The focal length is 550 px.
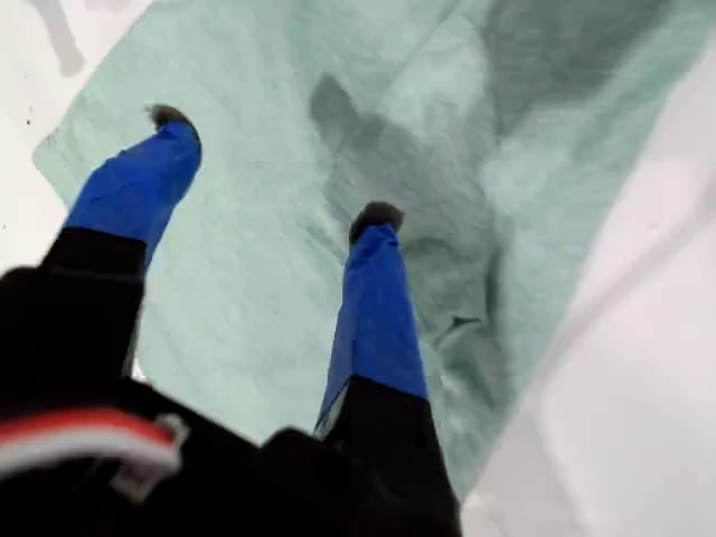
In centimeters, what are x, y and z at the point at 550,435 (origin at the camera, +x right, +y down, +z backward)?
(9.2, 7.9, -26.0)

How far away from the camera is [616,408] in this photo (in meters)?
0.24

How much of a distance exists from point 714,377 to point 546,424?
0.237ft

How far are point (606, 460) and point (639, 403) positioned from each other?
33 mm

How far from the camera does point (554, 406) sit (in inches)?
10.07

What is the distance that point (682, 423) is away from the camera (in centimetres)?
23.3

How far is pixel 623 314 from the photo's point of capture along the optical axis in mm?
230

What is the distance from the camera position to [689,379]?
227mm

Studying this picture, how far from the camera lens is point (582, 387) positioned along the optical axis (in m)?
0.25

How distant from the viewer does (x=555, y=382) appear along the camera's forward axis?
0.828 ft

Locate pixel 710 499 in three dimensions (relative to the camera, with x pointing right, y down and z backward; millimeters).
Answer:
(152, 99, -236)

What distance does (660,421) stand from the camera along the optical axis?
23.6 cm

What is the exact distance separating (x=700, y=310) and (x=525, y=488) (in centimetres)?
12.1

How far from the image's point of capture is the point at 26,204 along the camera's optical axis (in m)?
0.42

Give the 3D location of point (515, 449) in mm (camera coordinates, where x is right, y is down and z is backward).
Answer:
(79, 89, -270)

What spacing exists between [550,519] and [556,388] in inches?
2.81

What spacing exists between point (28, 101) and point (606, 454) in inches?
16.54
